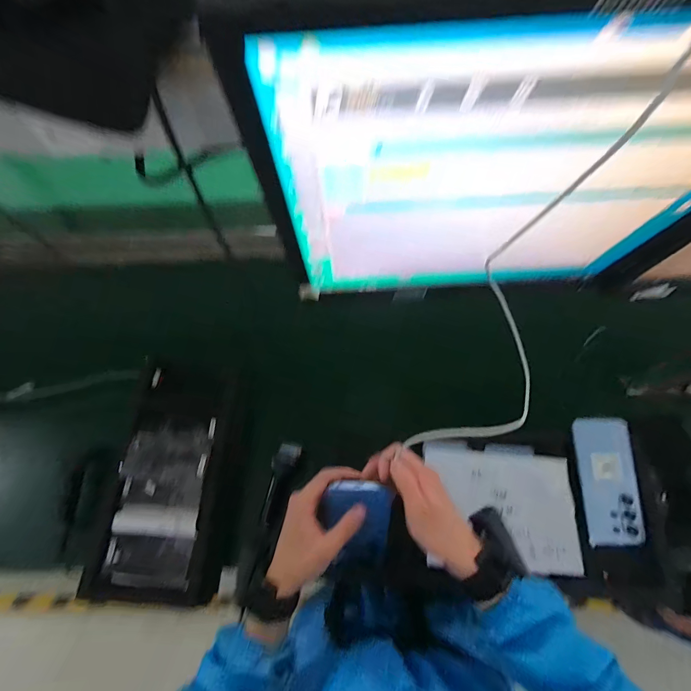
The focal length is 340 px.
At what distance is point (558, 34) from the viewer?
0.521 feet

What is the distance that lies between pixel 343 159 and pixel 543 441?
512 millimetres

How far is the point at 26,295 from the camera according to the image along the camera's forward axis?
3.004ft

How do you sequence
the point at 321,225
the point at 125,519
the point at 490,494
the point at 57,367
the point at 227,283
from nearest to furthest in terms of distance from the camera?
1. the point at 321,225
2. the point at 490,494
3. the point at 125,519
4. the point at 227,283
5. the point at 57,367

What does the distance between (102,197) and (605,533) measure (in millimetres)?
1522

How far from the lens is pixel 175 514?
64.8 cm

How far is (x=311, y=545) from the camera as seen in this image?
36.9 centimetres

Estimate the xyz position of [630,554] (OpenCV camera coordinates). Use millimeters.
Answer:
(931, 682, 1097)

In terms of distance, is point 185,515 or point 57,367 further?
point 57,367

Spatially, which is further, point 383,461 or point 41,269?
point 41,269

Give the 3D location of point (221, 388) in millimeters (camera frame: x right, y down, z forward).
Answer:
(-276, 96, 746)

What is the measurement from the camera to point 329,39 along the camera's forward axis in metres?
0.153

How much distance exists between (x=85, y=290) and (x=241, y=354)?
663 millimetres

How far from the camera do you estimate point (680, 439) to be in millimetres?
801

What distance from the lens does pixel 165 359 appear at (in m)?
0.772

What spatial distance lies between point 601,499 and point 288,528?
45.2cm

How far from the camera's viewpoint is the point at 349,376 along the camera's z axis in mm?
813

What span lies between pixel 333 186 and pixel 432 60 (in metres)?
0.097

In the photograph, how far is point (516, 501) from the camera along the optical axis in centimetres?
48.9

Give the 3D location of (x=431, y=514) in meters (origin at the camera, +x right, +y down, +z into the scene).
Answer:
(0.089, 0.176, 0.350)

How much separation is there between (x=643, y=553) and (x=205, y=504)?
1.327 metres

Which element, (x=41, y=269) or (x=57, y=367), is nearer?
(x=41, y=269)

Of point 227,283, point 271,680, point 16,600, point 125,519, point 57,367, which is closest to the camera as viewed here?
point 271,680
